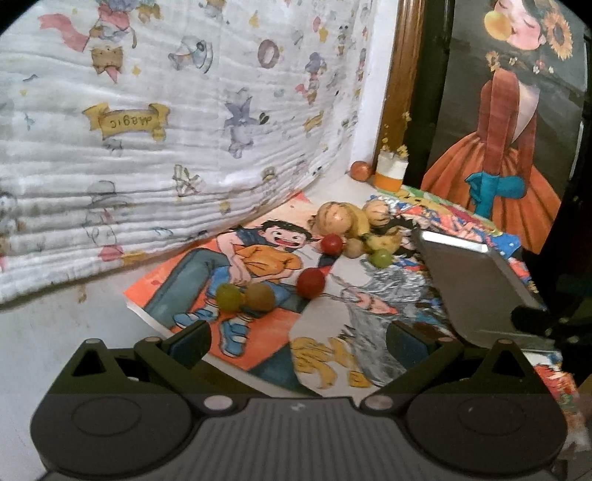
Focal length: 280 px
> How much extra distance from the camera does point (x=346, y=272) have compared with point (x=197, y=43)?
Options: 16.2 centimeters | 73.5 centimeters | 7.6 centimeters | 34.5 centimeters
16.2 centimeters
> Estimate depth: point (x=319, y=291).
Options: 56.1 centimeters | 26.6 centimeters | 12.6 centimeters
26.6 centimeters
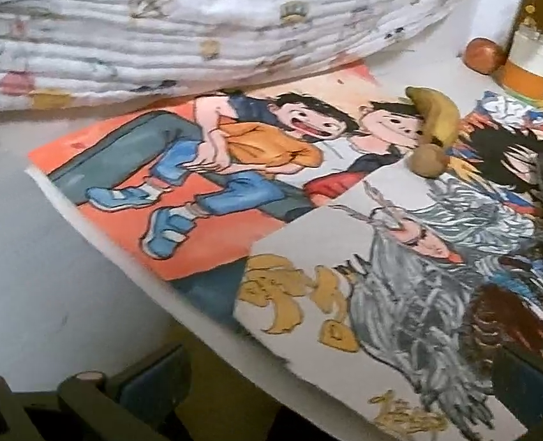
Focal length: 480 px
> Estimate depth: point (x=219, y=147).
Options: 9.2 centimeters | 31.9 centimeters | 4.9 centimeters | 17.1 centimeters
31.9 centimeters
